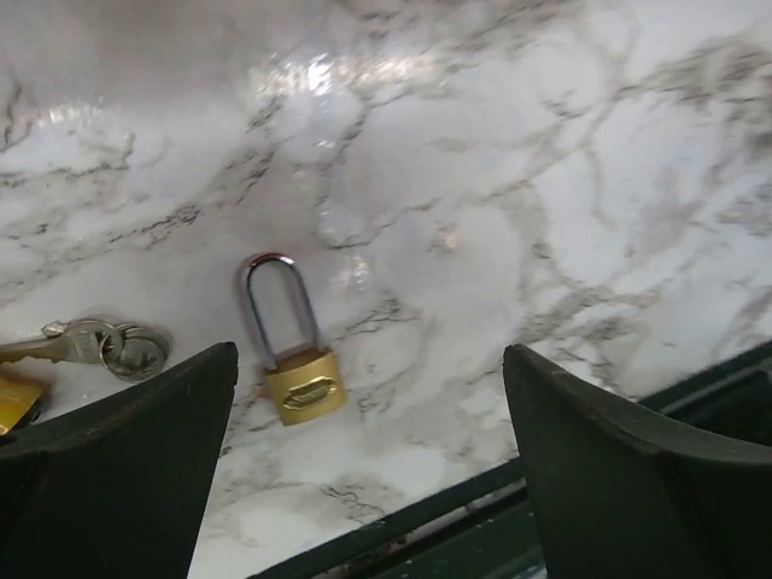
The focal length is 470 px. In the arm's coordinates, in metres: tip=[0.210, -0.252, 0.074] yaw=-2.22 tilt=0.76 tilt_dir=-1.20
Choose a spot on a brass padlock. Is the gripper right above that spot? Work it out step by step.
Brass padlock: pixel (304, 382)
Spot straight below the gripper: (312, 308)
Offset right in the picture: about -0.007 m
Offset up in the picture: about -0.029 m
Picture right, in the arm's axes = (cos(yaw), sin(yaw)) = (cos(-2.22), sin(-2.22)) = (-0.605, -0.797)
Picture up, in the arm's axes = (-sin(yaw), cos(yaw)) = (0.797, -0.605)
Move = offset right * picture right + offset up * picture up = -0.007 * (-0.605, -0.797) + (-0.029) * (0.797, -0.605) = (-0.019, 0.023) m
New position = tip + move = (0.210, -0.252) + (-0.019, 0.023) = (0.191, -0.229) m
Length of the move = sqrt((-0.019)^2 + 0.023^2) = 0.030 m
Lined up (within 0.02 m)? 0.030 >= 0.02, so no
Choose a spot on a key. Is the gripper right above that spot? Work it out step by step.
Key: pixel (79, 340)
Spot straight below the gripper: (312, 308)
Offset right in the picture: about -0.085 m
Offset up in the picture: about 0.000 m
Picture right, in the arm's axes = (cos(yaw), sin(yaw)) = (cos(-2.22), sin(-2.22)) = (-0.605, -0.797)
Picture up, in the arm's axes = (-sin(yaw), cos(yaw)) = (0.797, -0.605)
Move = offset right * picture right + offset up * picture up = -0.085 * (-0.605, -0.797) + 0.000 * (0.797, -0.605) = (0.051, 0.068) m
New position = tip + move = (0.210, -0.252) + (0.051, 0.068) = (0.261, -0.184) m
Length of the move = sqrt(0.051^2 + 0.068^2) = 0.085 m
Lined up (within 0.02 m)? 0.085 >= 0.02, so no
